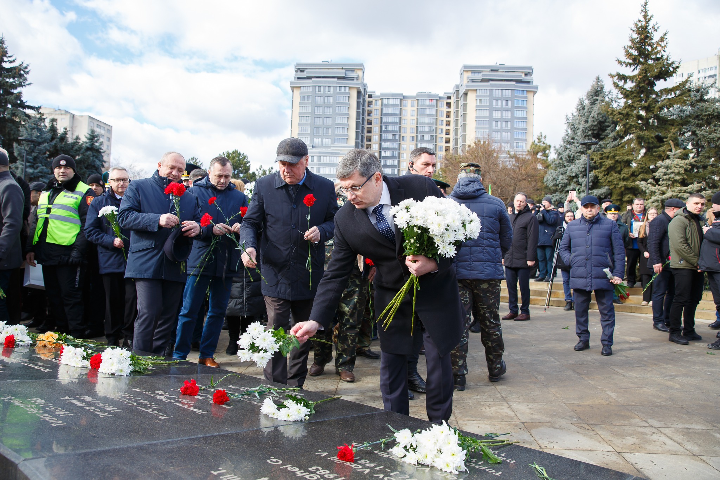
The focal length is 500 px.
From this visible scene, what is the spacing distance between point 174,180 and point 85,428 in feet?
11.1

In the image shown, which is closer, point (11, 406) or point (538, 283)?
point (11, 406)

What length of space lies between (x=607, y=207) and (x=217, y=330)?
9.54 m

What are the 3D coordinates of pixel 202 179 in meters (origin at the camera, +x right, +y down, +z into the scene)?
(-1.88, -0.72, 6.00)

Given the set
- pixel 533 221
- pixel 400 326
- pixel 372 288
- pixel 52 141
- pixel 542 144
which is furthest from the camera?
pixel 542 144

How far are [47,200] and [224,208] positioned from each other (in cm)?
284

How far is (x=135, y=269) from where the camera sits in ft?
15.5

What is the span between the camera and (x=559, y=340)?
8047mm

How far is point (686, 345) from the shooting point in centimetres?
787

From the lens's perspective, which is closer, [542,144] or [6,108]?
[6,108]

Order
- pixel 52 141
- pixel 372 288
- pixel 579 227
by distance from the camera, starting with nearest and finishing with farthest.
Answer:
pixel 372 288
pixel 579 227
pixel 52 141

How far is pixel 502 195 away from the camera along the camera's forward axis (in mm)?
38875

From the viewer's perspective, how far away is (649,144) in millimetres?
27984

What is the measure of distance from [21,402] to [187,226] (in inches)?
92.9

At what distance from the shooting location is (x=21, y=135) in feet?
89.9

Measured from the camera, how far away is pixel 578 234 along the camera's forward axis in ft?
24.3

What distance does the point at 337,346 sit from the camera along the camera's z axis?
5.46 m

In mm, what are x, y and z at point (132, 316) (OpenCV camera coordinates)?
(-2719, 917, 6020)

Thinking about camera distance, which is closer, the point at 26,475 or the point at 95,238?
the point at 26,475

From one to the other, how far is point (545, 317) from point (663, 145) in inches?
872

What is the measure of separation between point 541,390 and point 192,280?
12.7ft

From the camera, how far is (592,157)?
2881 centimetres

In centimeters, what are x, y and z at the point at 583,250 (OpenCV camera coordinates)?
(321, 15, 723)
